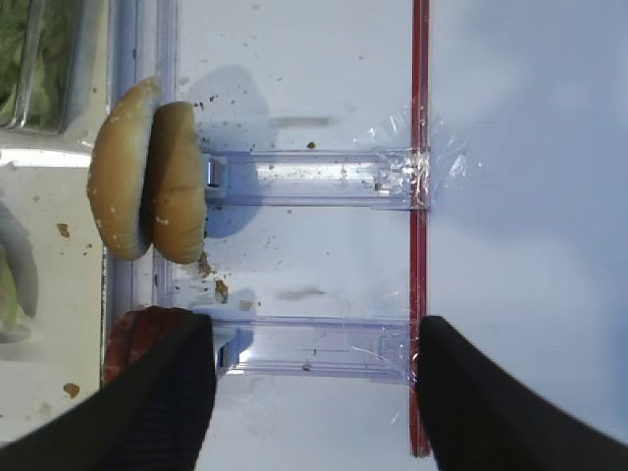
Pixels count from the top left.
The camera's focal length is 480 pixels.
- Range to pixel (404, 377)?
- ~0.302 meters
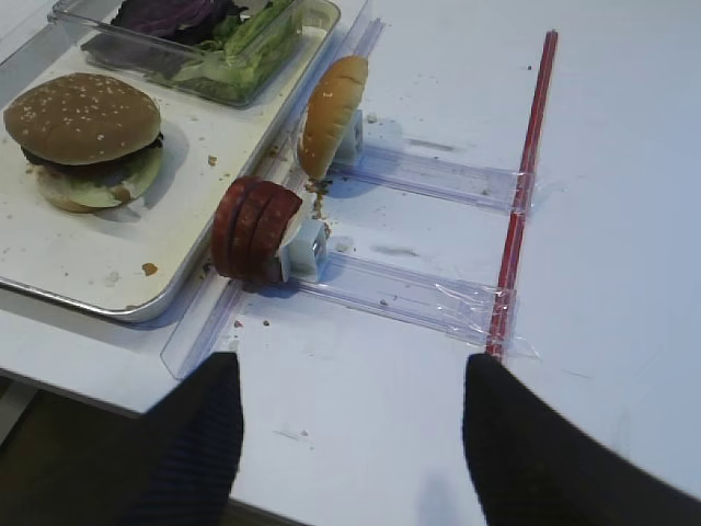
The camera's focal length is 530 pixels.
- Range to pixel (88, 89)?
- ~0.369 meters
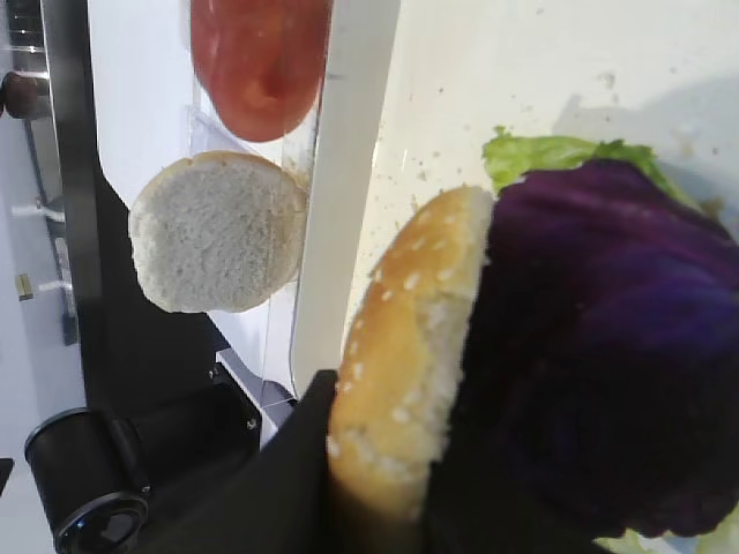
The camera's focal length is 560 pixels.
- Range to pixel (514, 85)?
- ~0.175 meters
